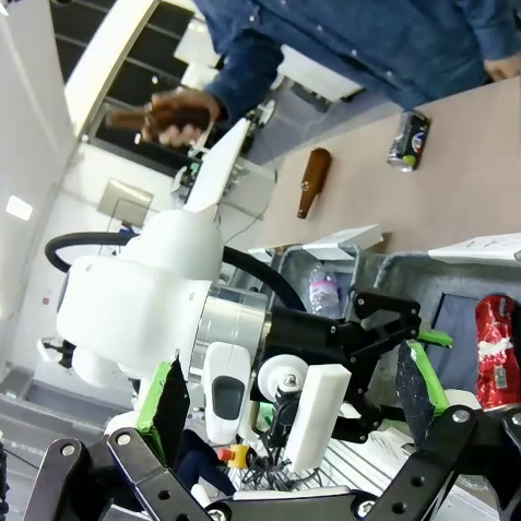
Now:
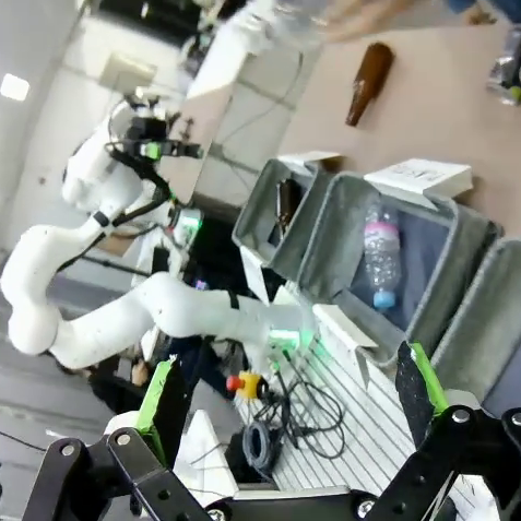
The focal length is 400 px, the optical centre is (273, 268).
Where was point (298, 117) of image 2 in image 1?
[266, 222]
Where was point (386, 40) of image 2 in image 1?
[324, 145]
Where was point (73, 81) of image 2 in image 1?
[73, 205]
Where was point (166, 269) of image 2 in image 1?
hidden
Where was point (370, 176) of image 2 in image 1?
[307, 245]
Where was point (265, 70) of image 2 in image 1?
[247, 189]
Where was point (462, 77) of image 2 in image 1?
[377, 160]
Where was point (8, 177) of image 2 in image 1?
[13, 294]
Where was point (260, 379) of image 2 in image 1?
[248, 449]
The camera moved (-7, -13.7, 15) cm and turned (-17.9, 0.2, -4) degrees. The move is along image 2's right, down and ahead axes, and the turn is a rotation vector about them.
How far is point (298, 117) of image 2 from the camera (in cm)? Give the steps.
Match in image 1: (266, 222)
Lens distortion: too large to triangulate
Depth ≈ 105.0 cm
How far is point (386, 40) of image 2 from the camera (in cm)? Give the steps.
Match in image 1: (324, 145)
Lens distortion: too large to triangulate
Depth ≈ 77.5 cm
